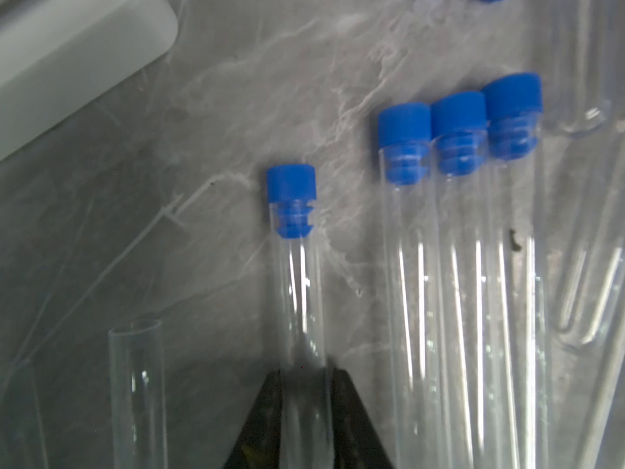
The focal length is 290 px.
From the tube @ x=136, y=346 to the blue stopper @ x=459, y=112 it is thirteen centimetres.
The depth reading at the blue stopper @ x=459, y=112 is eight centimetres.
